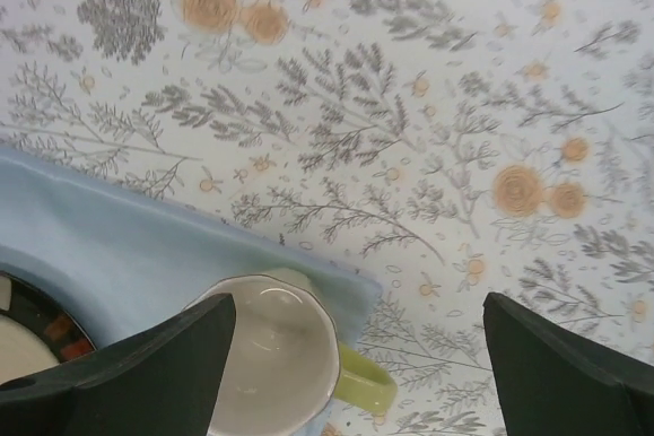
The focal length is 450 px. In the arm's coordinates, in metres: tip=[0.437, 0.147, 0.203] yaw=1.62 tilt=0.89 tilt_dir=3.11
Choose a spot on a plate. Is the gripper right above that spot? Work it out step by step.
Plate: at (41, 337)
Going straight down, the gripper lands at: (339, 277)
Gap right in the image ≈ -0.202 m
Gap up in the image ≈ -0.038 m
Image right, in the arm's axes = (cos(yaw), sin(yaw)) = (cos(1.62), sin(1.62)) = (-0.049, 0.999)
Image up, in the arm's axes = (-sin(yaw), cos(yaw)) = (-0.999, -0.049)
Move = gap right * image right + gap up * image up = -0.202 * (-0.049, 0.999) + (-0.038) * (-0.999, -0.049) = (0.048, -0.200) m
Target = tip + move = (0.437, 0.147) + (0.048, -0.200) = (0.485, -0.053) m
Distance to move = sqrt(0.048^2 + (-0.200)^2) = 0.206 m
Lined up (within 0.02 m)? 0.206 >= 0.02, so no
